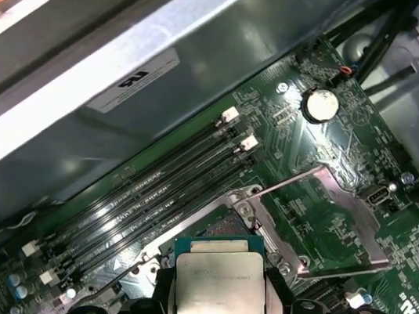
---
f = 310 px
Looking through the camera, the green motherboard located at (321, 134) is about 20.5 cm away.
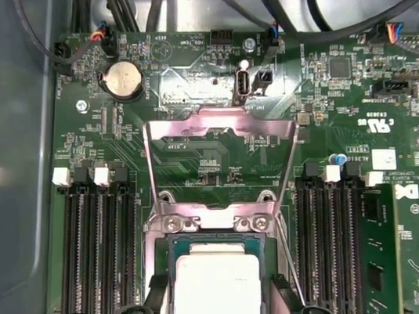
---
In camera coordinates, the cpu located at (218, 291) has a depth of 15.5 cm.
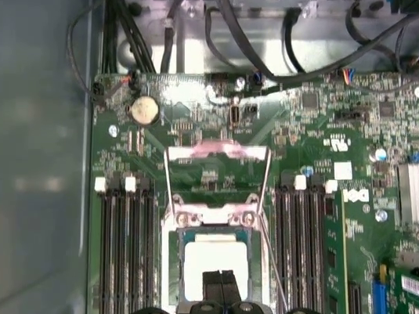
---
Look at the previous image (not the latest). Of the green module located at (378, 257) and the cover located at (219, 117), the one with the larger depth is the green module.
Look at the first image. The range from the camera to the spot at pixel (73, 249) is 20.0 cm.
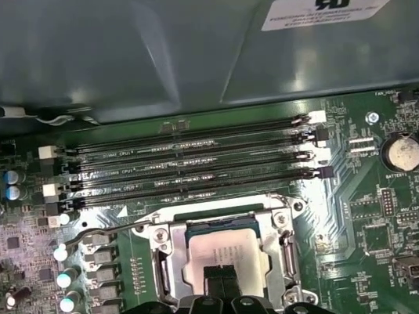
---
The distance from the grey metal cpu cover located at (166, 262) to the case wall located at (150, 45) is 12.8 cm.
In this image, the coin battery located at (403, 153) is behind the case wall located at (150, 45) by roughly 9.6 cm.
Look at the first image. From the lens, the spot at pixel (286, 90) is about 20.3 cm away.
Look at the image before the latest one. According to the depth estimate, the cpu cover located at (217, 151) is 22.6 cm from the camera.
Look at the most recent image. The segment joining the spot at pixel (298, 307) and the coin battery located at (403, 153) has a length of 12.3 cm.
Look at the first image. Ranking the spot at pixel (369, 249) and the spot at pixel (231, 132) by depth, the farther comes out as the spot at pixel (231, 132).
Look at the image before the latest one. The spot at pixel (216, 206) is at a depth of 22.4 cm.
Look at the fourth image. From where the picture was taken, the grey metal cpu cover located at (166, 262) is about 17.6 cm away.
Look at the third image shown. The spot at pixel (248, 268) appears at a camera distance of 21.3 cm.
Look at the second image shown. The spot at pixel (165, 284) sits 13.5 cm from the camera.
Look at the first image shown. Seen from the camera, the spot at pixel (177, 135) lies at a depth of 20.2 cm.
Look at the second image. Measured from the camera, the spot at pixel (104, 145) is 17.1 cm away.
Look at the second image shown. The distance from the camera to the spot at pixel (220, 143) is 17.3 cm.
